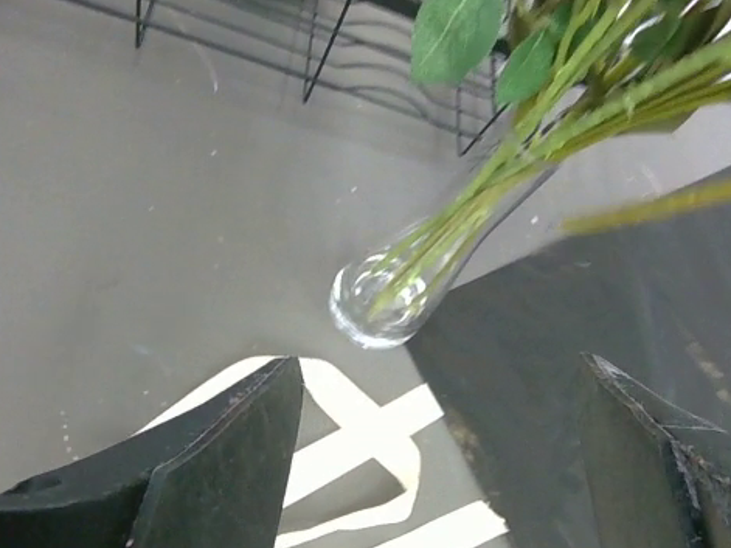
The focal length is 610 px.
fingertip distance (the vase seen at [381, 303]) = 0.252 meters.
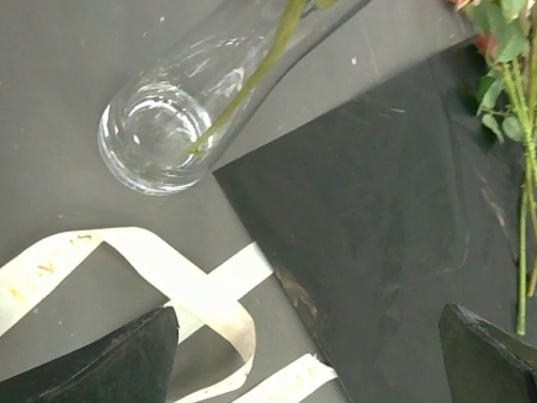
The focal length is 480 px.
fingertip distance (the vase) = 0.197 meters.
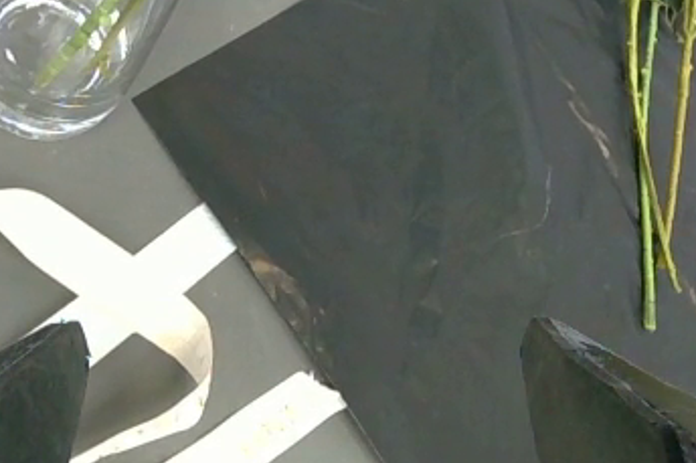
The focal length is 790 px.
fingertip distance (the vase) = 0.196 meters.
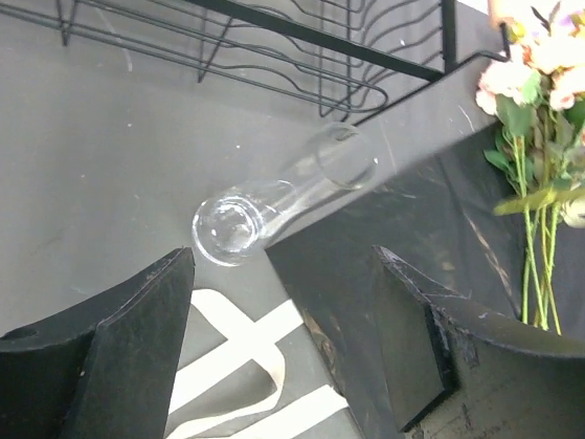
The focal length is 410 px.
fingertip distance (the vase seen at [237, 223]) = 0.242 meters.
